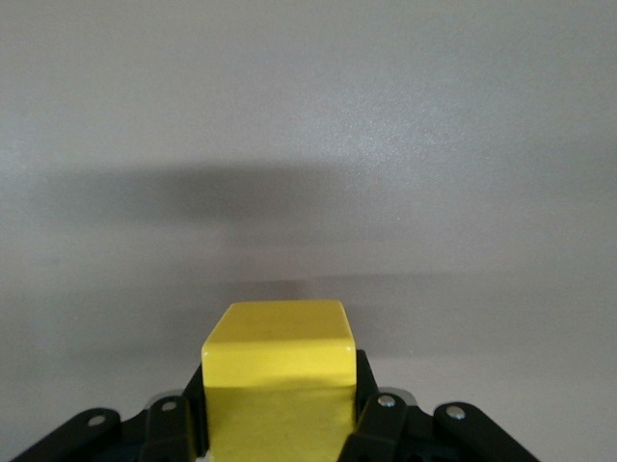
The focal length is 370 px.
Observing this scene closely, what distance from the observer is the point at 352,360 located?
0.12m

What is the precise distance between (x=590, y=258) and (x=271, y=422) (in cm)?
19.0

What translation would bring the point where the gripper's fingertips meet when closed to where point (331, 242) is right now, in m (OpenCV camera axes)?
(0.021, -0.055, 0.034)

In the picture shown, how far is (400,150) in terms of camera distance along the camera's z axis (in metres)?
0.19

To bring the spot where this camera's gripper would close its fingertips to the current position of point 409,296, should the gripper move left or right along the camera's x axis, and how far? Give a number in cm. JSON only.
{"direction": "right", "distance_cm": 6.4}

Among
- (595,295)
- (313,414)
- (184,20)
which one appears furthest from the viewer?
(595,295)

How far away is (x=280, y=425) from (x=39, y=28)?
0.21 metres

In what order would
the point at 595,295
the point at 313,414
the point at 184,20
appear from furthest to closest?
the point at 595,295 > the point at 184,20 > the point at 313,414

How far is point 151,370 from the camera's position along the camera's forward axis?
0.21 metres

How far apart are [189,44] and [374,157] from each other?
0.349ft

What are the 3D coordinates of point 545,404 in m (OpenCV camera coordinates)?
(0.136, 0.101, 0.215)

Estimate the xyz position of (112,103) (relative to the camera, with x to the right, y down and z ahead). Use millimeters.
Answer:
(-99, -64, 184)

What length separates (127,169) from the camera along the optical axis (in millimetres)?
190

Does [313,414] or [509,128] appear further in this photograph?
[509,128]

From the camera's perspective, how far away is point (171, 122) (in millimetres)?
186

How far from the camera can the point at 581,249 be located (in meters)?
0.20

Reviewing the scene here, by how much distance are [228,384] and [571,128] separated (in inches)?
7.96

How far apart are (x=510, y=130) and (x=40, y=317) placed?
0.883ft

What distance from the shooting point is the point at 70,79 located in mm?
182

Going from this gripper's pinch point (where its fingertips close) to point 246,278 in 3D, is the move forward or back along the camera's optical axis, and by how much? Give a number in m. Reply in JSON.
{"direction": "forward", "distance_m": 0.036}

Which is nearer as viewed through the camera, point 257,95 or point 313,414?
point 313,414

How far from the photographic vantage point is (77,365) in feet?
0.68

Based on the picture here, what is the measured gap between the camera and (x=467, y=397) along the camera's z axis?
21.4 cm

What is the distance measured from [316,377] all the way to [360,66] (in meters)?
0.14

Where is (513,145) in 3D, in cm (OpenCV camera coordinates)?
(10.4, -4.5, 19.1)

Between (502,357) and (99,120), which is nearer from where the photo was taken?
(99,120)

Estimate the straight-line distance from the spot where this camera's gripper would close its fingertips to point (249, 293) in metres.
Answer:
0.05
